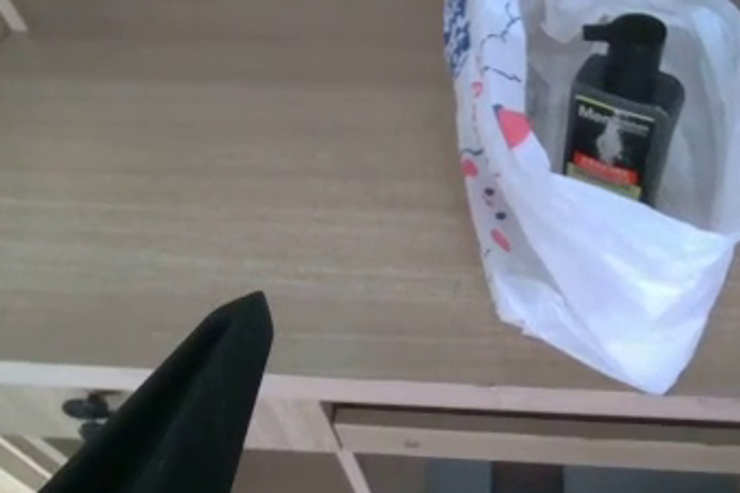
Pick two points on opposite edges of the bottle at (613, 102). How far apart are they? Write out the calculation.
Real size ≈ 5.9 cm
Edge pixels: (573, 95), (679, 115)
Size in the image = √((679 − 573)² + (115 − 95)²) = 108 px
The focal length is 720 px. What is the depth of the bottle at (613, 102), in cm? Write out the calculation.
Distance from the camera = focal length × real size ÷ size in the image = 720 × 5.9 ÷ 108 = 39.3 cm
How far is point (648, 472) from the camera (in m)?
1.079
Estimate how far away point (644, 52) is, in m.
0.368
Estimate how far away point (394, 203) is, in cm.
47.7
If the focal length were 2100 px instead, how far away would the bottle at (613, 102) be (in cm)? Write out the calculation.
Distance from the camera = focal length × real size ÷ size in the image = 2100 × 5.9 ÷ 108 = 114.7 cm
